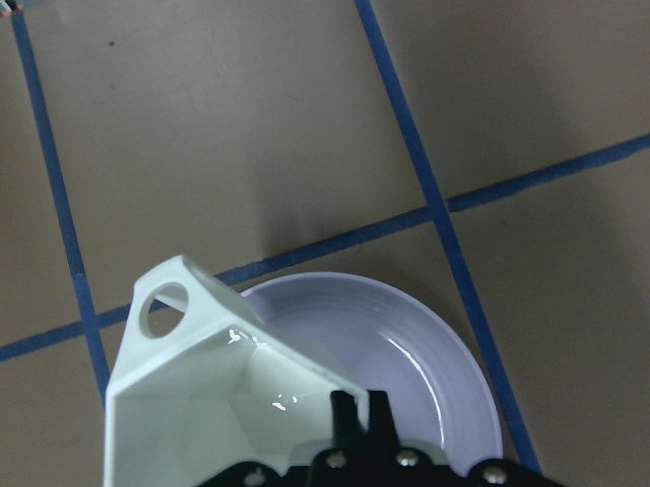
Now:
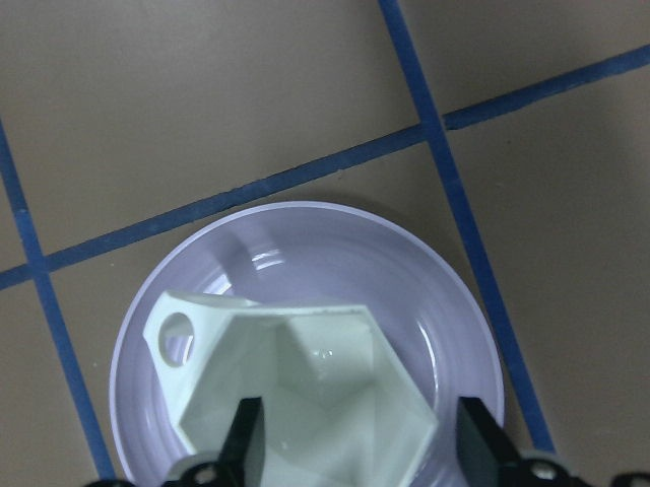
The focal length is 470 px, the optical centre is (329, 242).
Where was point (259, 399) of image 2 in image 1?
moved
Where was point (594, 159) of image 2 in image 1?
[579, 239]
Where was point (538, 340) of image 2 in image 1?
[533, 398]
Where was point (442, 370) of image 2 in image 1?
[447, 425]
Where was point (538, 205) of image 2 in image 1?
[531, 278]
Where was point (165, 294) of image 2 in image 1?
moved
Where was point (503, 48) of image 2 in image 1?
[498, 142]
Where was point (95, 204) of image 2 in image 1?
[144, 269]
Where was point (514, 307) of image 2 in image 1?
[511, 368]
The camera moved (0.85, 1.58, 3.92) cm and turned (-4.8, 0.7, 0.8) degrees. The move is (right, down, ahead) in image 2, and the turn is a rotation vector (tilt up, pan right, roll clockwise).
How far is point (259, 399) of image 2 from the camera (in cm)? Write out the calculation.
Match in image 1: it moved, so can't triangulate
Estimated depth ≈ 15.5 cm
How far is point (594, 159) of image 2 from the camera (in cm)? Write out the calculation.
Match in image 1: (579, 239)
Lens distortion: small
Corrected for the turn = (579, 239) rotated by (4.8, -0.7, -0.8) degrees = (572, 196)
Disparity in y = 196 - 159 = 37 px
Pixels from centre = 196 - 242 = -46 px
Depth = (focal length × move down - pixels from centre × move ahead) / disparity = (470 × 1.58 - (-46) × 3.92) / 37 = (742.6 - (-180.32)) / 37 = 922.92 / 37 = 24.9 cm
